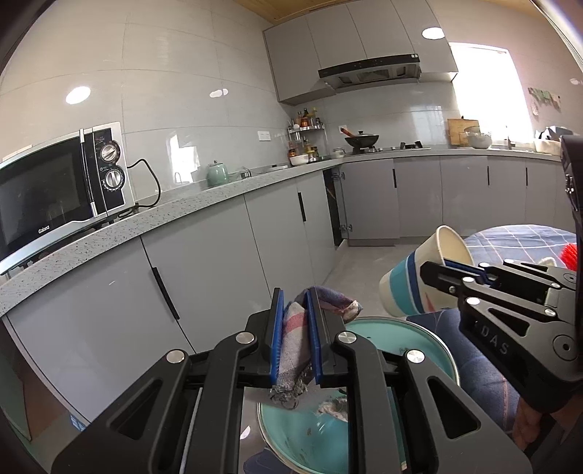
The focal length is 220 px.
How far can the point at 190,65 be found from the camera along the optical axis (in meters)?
1.04

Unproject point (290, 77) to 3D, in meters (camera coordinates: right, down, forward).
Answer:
(-0.018, -1.595, 1.804)

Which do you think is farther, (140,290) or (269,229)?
(269,229)

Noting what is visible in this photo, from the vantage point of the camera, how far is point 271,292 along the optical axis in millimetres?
890

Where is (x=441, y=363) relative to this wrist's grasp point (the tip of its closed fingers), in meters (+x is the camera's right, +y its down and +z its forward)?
(0.169, 0.106, 0.054)

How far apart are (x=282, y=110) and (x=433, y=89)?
1586 mm

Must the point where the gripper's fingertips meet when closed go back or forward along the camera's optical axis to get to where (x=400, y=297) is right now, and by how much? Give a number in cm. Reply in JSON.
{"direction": "forward", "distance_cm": 5.0}

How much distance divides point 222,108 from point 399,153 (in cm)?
134.5

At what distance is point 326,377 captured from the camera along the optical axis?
0.06 m

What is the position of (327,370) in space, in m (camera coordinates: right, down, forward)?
(0.011, 0.042, 0.064)

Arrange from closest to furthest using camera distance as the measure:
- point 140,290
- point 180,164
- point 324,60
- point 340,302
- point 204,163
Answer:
point 340,302 < point 140,290 < point 180,164 < point 204,163 < point 324,60

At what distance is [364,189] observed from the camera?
68.06 inches

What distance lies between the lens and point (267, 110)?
1806 mm

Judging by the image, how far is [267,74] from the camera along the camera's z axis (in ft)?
5.86

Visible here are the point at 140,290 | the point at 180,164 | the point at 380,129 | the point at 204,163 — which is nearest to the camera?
the point at 140,290

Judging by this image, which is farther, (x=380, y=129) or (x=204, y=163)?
(x=380, y=129)

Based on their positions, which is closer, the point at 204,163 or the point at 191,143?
the point at 191,143

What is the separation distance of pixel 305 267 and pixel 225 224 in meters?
0.60

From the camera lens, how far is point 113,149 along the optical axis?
424 millimetres

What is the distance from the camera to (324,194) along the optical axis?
4.620ft

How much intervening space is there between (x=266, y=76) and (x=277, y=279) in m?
1.96

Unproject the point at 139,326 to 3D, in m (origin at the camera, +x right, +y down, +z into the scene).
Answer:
(-0.352, 0.199, 0.402)

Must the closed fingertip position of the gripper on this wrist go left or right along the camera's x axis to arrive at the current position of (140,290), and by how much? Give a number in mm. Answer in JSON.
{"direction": "left", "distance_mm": 343}

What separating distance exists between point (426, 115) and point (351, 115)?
0.79 meters

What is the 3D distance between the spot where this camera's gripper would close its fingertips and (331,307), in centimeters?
2.4

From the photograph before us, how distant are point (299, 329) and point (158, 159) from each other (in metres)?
1.22

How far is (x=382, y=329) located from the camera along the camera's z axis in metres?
0.28
